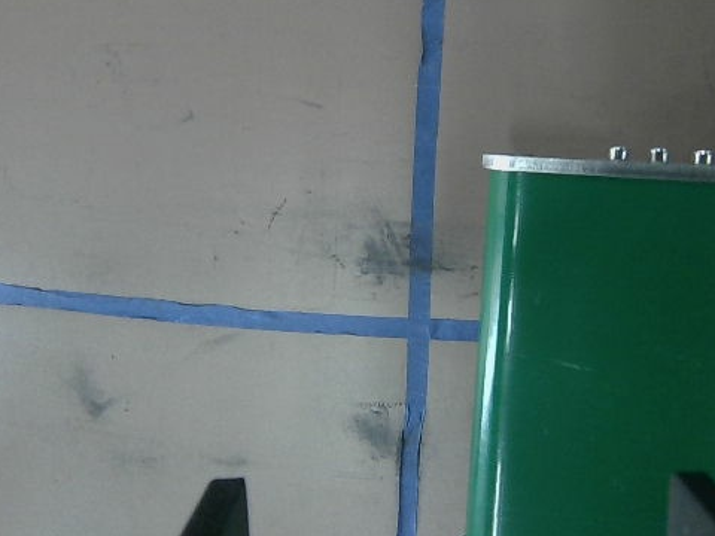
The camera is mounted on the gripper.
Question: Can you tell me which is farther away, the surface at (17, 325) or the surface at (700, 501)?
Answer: surface at (17, 325)

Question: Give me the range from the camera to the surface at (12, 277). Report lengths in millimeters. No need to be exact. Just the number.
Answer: 361

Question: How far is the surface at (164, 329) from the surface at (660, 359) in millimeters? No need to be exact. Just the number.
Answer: 231

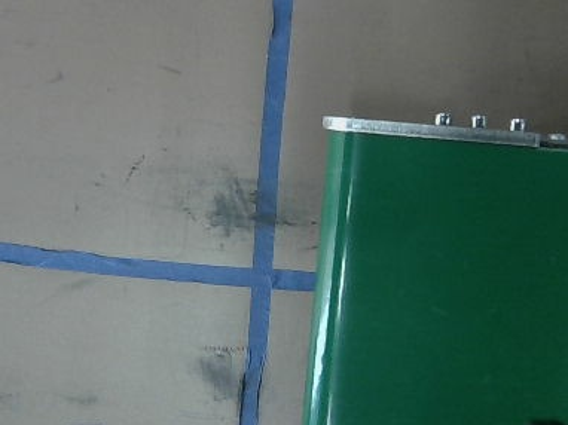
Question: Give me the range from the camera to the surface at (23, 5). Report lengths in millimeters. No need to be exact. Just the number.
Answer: 346

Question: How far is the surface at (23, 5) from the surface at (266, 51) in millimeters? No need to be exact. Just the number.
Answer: 129

